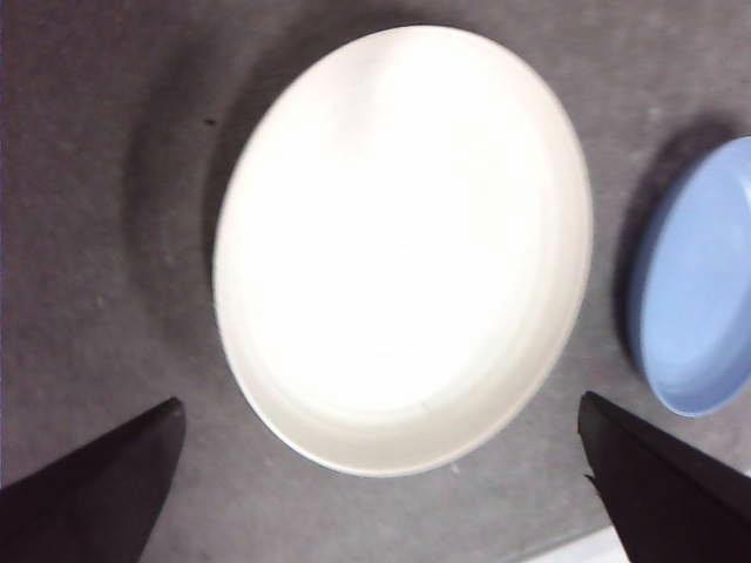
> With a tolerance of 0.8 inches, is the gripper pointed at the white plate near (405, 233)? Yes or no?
Yes
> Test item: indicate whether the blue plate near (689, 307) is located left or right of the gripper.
I'd say right.
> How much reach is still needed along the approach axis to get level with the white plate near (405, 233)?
The white plate near (405, 233): 14.9 centimeters.
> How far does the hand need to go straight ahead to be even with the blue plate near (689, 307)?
25.2 centimeters from the fingertips.
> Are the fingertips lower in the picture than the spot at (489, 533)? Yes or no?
No.
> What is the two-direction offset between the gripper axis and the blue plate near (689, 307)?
It's 22.0 centimeters right and 8.2 centimeters down.
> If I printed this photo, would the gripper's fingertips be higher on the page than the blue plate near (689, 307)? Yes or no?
No.
